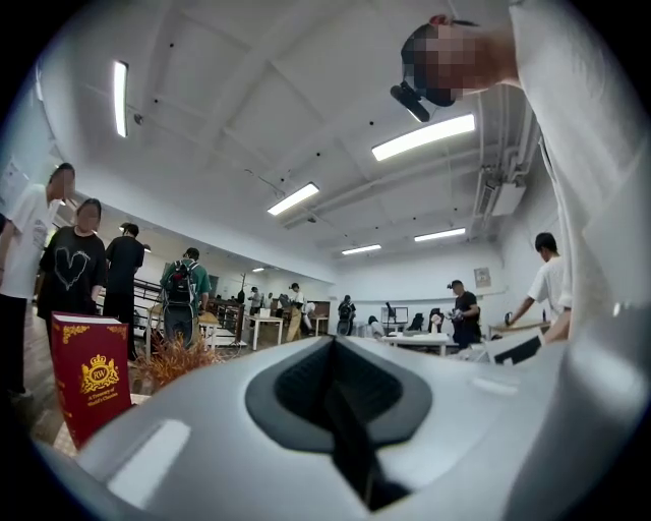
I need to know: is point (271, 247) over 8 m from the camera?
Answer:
No.
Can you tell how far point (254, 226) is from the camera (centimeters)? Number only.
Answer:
359.5
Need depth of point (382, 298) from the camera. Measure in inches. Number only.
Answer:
179.3
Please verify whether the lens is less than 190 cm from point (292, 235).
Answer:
No.
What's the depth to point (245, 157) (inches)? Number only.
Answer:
92.8
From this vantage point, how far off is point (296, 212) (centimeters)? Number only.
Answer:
380.0
